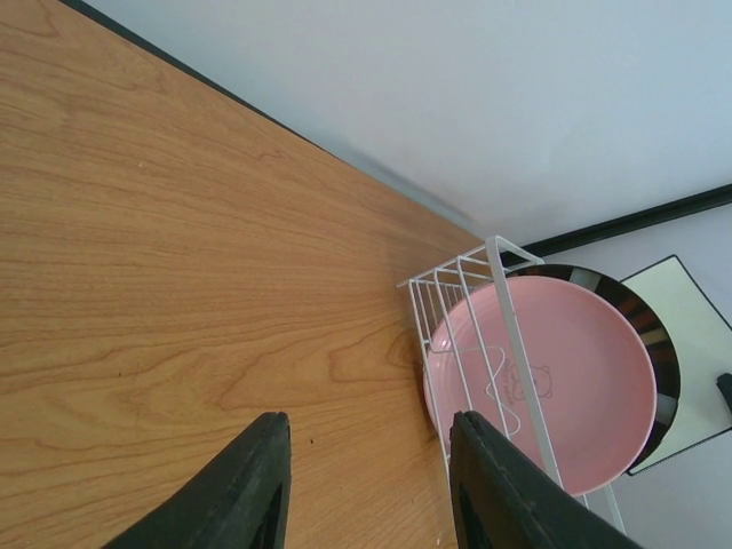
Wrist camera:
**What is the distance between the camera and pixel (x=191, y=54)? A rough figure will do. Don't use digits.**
Thirty-one centimetres

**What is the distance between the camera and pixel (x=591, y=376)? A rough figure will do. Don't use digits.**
Forty-one centimetres

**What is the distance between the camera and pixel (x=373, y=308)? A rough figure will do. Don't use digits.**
Forty-two centimetres

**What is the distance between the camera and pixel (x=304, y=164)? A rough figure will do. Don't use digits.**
Thirty-eight centimetres

